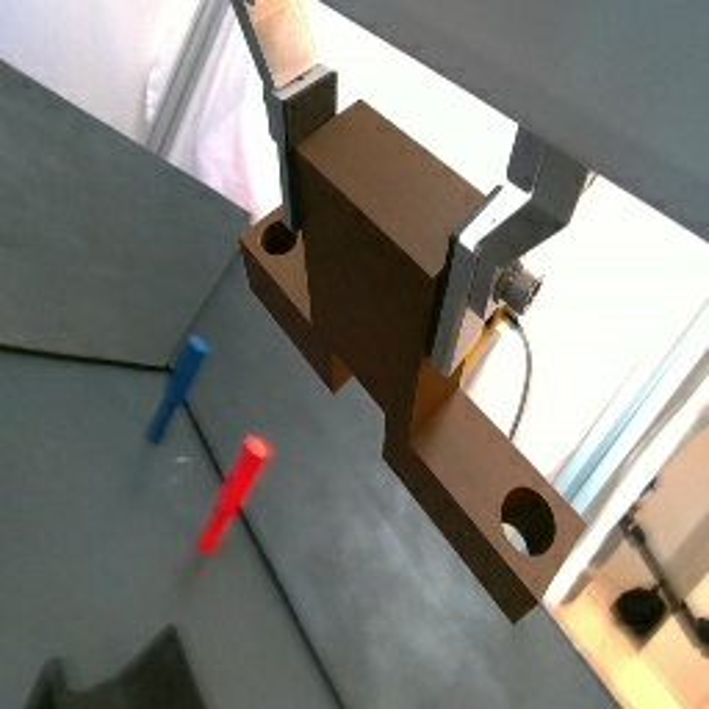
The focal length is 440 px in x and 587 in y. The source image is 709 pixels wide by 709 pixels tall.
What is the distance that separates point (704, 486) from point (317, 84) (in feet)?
3.292

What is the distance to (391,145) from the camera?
0.140 meters

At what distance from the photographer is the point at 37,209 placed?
1.421ft

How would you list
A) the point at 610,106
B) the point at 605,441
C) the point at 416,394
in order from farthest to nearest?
the point at 605,441
the point at 416,394
the point at 610,106

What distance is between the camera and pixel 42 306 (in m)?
0.437

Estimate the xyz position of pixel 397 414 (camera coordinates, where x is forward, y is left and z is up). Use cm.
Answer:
(16.7, -2.0, -1.6)

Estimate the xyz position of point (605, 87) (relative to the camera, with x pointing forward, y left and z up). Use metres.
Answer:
(0.061, -0.037, 0.029)

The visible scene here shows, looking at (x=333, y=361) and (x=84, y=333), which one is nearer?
(x=333, y=361)

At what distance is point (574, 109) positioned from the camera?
0.065 meters

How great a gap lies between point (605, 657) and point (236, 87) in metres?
1.014

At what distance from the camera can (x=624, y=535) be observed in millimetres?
830

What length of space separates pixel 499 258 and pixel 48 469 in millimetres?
397

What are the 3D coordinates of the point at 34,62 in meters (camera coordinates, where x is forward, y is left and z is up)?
(0.776, 0.562, 0.400)

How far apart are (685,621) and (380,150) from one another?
1.194 meters

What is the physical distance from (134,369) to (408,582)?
0.370 m

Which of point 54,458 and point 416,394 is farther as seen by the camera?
point 54,458

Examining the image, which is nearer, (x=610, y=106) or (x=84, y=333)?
(x=610, y=106)

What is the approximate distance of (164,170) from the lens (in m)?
0.556

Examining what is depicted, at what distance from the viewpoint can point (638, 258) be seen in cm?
52.9

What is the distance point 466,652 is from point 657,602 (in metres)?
0.670

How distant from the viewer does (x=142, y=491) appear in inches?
16.20

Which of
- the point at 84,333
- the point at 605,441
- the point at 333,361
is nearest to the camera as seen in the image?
the point at 333,361

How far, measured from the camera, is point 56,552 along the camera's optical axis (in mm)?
321
